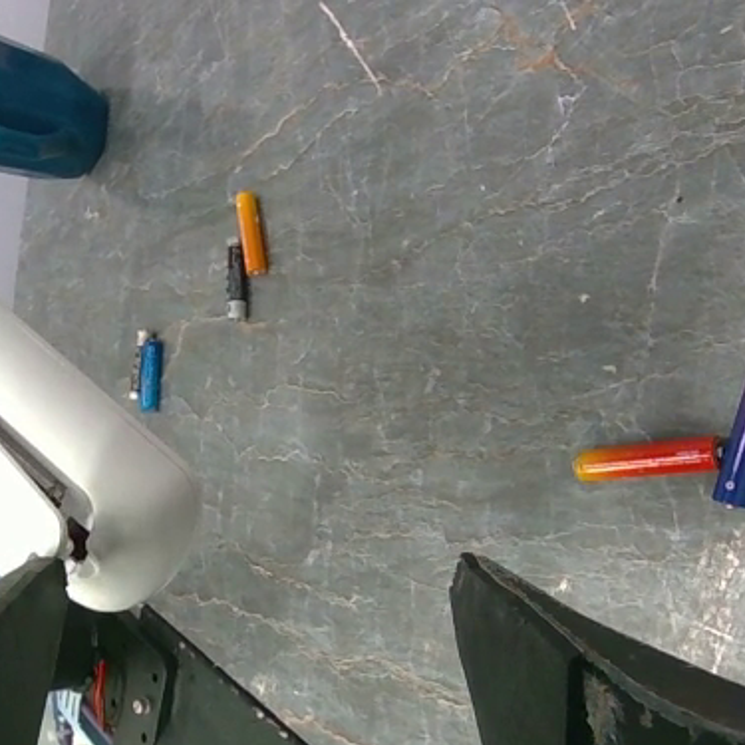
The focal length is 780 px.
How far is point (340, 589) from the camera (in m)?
0.347
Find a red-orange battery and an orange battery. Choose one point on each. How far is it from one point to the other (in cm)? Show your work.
Red-orange battery: at (694, 455), depth ≈ 22.1 cm
Orange battery: at (249, 209), depth ≈ 39.0 cm
Offset in the image plane ≈ 18.3 cm
Depth offset = 39.0 − 22.1 = 16.9 cm
Total distance = √(offset in the image plane² + depth offset²) = √(18.3² + 16.9²) = 24.9 cm
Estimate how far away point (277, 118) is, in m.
0.384
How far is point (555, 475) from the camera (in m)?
0.265
